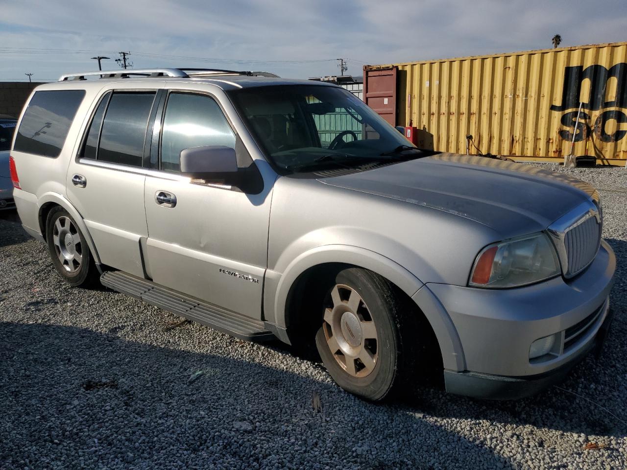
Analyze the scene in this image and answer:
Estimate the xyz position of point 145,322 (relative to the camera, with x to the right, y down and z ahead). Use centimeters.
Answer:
(-135, 70, 408)

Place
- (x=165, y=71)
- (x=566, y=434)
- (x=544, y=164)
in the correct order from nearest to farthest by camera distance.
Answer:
1. (x=566, y=434)
2. (x=165, y=71)
3. (x=544, y=164)

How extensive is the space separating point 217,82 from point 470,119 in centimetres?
1119

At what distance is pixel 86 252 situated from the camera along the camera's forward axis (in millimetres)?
4445

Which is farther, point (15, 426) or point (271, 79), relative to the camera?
point (271, 79)

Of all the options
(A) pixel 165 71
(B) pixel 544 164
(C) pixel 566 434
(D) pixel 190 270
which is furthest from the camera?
(B) pixel 544 164

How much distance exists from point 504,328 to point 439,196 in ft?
2.42

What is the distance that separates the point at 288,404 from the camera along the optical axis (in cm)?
288

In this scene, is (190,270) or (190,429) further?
(190,270)

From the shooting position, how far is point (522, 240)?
2.36m

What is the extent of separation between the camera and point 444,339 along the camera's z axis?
7.93 ft

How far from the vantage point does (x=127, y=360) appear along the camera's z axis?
135 inches

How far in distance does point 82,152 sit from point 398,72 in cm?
1177

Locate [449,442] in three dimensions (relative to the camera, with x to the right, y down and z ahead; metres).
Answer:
(0.68, 1.04, 2.54)

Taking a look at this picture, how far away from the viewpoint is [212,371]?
3260mm

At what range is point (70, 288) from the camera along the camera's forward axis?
4867mm

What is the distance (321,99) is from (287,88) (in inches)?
12.6

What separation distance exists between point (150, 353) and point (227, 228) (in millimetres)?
1113

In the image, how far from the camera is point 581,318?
8.07ft

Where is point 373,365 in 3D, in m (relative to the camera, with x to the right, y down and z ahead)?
(0.33, 0.71, 2.77)

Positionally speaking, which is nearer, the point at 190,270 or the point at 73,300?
the point at 190,270

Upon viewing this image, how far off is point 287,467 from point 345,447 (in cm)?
31

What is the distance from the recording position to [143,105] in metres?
3.85
